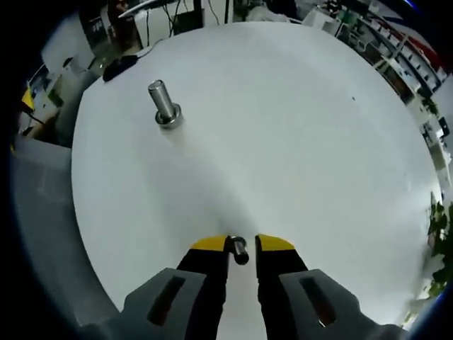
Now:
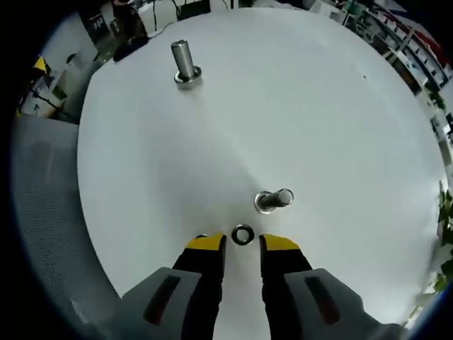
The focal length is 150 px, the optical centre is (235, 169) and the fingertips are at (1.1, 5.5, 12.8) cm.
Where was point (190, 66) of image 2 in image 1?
[169, 107]
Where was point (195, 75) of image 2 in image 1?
[175, 115]
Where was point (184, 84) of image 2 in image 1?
[165, 125]
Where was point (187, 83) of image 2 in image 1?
[168, 123]
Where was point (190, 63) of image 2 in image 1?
[168, 104]
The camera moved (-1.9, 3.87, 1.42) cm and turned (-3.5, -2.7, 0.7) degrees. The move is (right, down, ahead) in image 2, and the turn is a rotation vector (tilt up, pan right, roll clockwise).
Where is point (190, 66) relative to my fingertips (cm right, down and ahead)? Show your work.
Same point in image 1: (169, 107)
Lens distortion: too large to triangulate
Depth: about 14.0 cm
Right of the camera: about -5.4 cm
Down from the camera: about -12.2 cm
Offset = (right, down, depth) - fingertips = (-5.4, -12.2, 14.0) - (1.1, 5.5, 12.8) = (-6.5, -17.7, 1.2) cm
If I closed now, would that point be between the fingertips? no
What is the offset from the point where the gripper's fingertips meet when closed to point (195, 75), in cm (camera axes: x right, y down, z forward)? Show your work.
Same point in image 1: (175, 115)
Lens distortion: too large to triangulate
Depth: about 15.4 cm
Right of the camera: about -5.0 cm
Down from the camera: about -11.7 cm
Offset = (right, down, depth) - fingertips = (-5.0, -11.7, 15.4) - (1.1, 5.5, 12.8) = (-6.1, -17.2, 2.6) cm
If I closed now, would that point be between the fingertips? no
